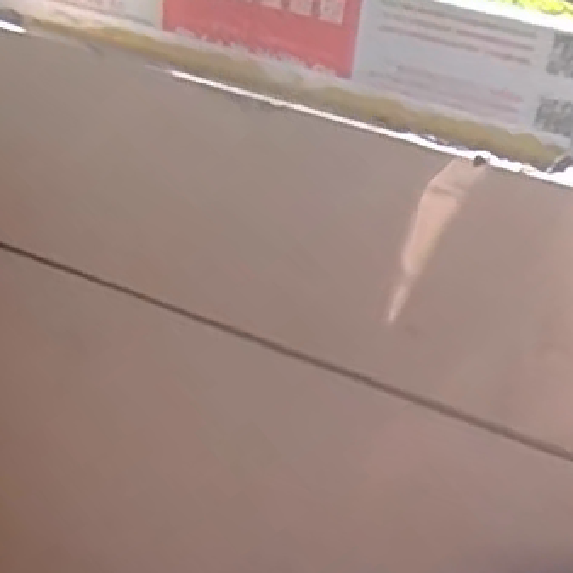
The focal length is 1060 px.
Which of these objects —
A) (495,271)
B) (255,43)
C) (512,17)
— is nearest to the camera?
(512,17)

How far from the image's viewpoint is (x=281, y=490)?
1.780 feet

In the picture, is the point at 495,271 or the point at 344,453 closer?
the point at 344,453

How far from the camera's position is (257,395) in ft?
1.70

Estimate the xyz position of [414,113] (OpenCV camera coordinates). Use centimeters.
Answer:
(5.3, -7.3, 45.1)

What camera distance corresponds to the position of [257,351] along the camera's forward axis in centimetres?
50.7

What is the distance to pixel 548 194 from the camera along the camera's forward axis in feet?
2.26

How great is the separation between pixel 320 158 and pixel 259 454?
0.507 feet

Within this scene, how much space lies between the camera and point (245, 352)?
1.654 ft

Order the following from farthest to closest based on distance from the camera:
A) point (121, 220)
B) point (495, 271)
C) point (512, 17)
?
1. point (495, 271)
2. point (121, 220)
3. point (512, 17)

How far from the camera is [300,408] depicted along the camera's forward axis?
0.53m

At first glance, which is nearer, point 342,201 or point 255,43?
point 255,43

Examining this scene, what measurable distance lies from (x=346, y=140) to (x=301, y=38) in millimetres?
97

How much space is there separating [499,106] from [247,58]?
11.1cm

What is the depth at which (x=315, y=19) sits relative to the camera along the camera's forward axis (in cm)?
45.1

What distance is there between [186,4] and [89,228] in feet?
0.40

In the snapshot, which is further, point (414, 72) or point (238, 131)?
point (238, 131)

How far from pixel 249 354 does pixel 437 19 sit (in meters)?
0.17

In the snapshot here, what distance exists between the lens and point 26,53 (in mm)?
438

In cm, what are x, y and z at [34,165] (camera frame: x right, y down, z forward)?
(-11.7, -5.6, 49.3)

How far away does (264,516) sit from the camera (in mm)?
545

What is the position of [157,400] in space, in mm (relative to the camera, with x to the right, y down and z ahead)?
(-63, 56, 511)

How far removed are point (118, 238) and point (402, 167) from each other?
0.16 metres
